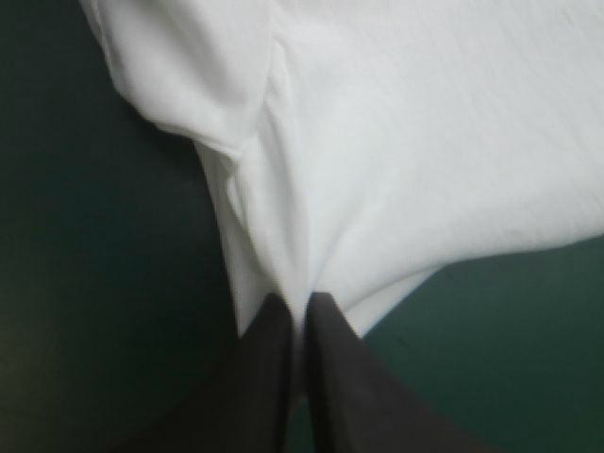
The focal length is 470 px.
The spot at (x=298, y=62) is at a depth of 14.5 centimeters.
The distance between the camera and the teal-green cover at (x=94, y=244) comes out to 14.6 centimeters.
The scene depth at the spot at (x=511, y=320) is 16.6 centimeters.
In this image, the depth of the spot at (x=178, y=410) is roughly 6.9 centimeters.
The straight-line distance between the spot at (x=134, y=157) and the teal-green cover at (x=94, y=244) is 3.0 centimeters.
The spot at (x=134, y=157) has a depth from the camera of 14.9 centimeters.
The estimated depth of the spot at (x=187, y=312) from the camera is 14.8 centimeters.
